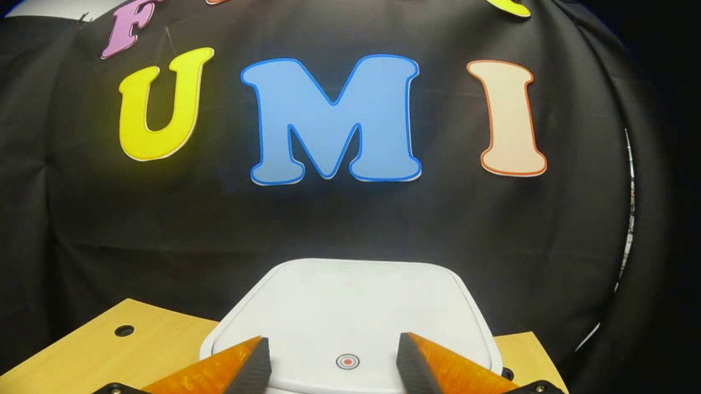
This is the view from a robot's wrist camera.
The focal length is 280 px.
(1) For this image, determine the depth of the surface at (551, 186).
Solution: Close to 49.3 centimeters.
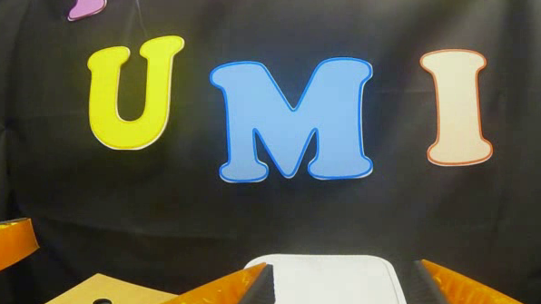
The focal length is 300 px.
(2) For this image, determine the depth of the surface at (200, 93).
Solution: Close to 62.8 centimeters.
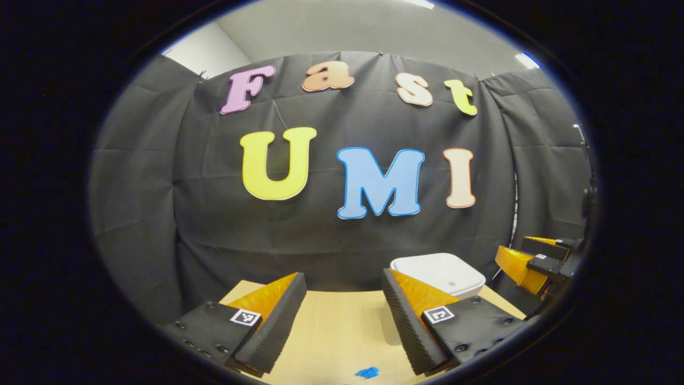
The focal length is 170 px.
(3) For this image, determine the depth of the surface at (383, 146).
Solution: Close to 69.8 centimeters.
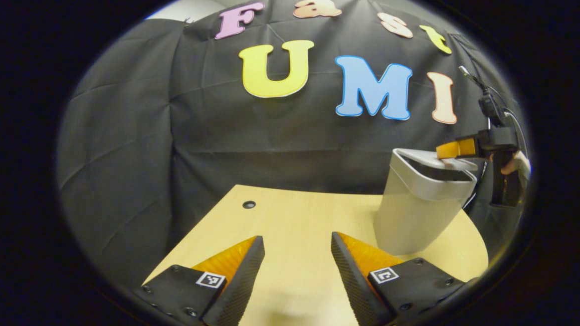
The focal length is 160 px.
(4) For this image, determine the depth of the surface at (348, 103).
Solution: Close to 62.0 centimeters.
